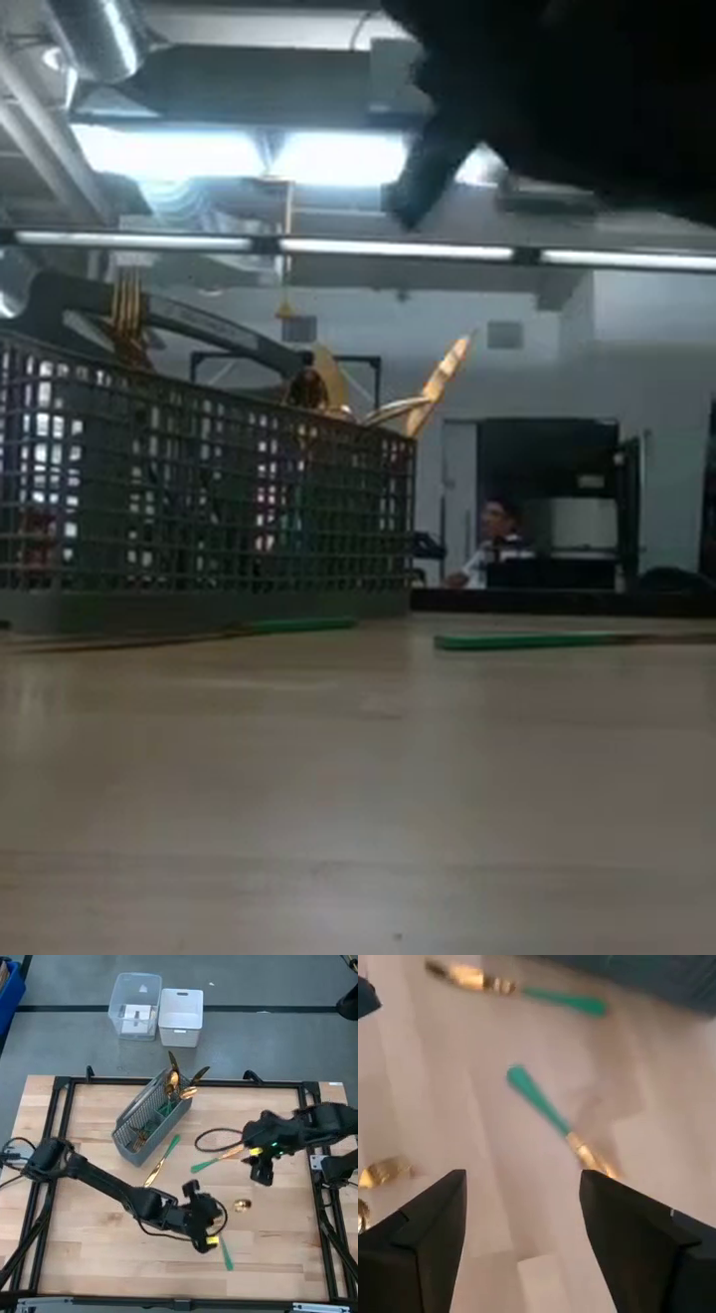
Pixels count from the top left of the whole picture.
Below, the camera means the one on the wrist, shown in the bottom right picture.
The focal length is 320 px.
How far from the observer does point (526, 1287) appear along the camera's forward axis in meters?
0.350

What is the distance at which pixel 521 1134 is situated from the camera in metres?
0.372

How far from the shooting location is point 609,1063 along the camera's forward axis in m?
0.395

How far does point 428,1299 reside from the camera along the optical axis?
64mm

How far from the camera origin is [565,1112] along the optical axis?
0.381 m

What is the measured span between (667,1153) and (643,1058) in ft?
0.373

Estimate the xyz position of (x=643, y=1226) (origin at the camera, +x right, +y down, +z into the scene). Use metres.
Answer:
(0.023, 0.020, 0.073)

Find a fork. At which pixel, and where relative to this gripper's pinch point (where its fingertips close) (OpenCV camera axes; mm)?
(555, 1125), offset (24, -28, 268)

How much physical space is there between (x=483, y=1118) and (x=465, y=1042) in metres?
0.095

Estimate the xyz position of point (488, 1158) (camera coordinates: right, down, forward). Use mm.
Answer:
(-56, 28, 364)

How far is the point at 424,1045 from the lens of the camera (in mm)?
374

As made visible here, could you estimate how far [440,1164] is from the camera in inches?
14.06

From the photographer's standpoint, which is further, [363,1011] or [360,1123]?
[360,1123]

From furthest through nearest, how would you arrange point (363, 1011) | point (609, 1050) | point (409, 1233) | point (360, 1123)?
point (609, 1050) → point (360, 1123) → point (363, 1011) → point (409, 1233)

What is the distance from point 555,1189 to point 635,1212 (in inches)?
11.57

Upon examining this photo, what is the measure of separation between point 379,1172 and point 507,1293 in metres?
0.195

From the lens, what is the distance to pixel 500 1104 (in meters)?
0.374

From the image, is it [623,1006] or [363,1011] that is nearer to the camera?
[363,1011]
